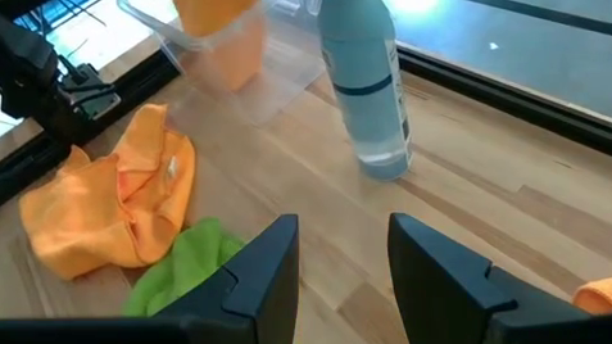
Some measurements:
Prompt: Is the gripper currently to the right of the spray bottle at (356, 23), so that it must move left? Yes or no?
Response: No

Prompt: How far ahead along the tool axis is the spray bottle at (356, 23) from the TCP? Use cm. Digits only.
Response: 21.9

